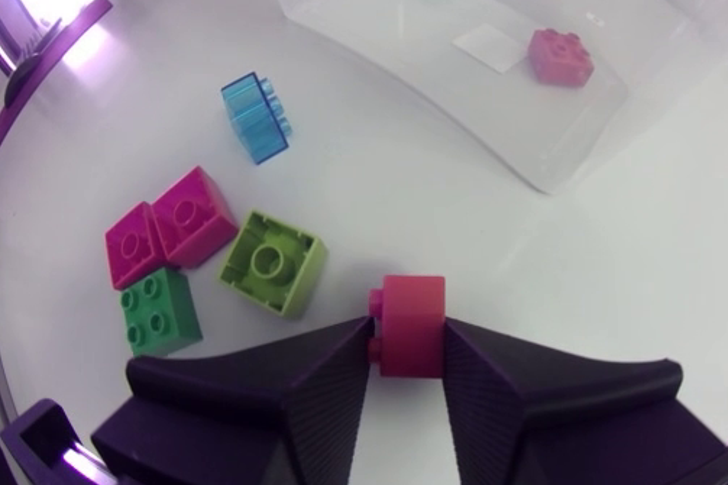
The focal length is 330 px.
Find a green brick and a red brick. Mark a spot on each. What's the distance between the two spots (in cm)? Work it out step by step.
Green brick: pixel (154, 307), depth ≈ 10.6 cm
Red brick: pixel (411, 323), depth ≈ 9.9 cm
Difference across the image ≈ 10.8 cm
Depth difference = 10.6 - 9.9 = 0.7 cm
Total distance = √(difference across the image² + depth difference²) = √(10.8² + 0.7²) = 10.8 cm
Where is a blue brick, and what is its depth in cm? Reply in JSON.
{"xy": [259, 112], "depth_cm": 12.5}
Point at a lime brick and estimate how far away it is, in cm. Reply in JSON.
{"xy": [271, 264], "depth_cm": 11.8}
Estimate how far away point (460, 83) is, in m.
0.170
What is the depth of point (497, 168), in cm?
15.2
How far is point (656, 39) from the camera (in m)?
0.218
